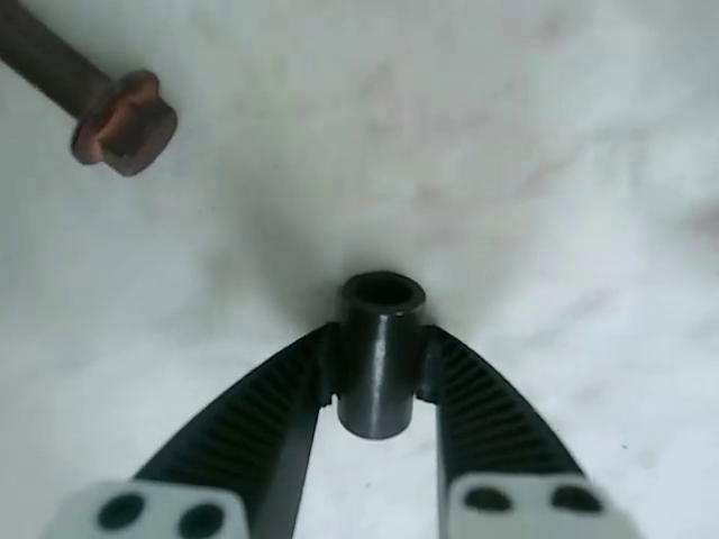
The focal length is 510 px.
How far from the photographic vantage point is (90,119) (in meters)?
0.096

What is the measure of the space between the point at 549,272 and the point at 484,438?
0.047 metres

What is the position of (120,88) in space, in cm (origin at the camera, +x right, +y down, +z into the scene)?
(-4.7, -3.4, 9.6)

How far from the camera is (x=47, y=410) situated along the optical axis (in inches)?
5.60

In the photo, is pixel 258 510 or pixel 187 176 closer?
pixel 258 510

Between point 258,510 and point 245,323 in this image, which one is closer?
point 258,510

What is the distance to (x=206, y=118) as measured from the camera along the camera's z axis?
0.352 ft

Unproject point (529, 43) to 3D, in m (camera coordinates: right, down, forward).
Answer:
(0.032, -0.045, 0.100)

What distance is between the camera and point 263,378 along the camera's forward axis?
0.109 meters

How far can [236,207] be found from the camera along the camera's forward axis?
0.116m

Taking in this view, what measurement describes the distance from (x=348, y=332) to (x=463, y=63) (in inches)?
2.46

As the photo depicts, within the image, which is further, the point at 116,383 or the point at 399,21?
the point at 116,383

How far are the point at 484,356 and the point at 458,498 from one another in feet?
0.195

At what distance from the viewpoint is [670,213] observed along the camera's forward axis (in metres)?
0.114

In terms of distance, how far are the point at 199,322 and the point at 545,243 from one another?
0.088 metres

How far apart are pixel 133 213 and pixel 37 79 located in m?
0.032

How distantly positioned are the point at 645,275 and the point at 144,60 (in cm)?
12.1

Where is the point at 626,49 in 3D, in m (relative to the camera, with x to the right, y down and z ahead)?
(0.051, -0.044, 0.101)

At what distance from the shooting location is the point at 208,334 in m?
0.131

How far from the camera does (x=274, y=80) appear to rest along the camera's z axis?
103 mm

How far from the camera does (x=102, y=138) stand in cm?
9.8
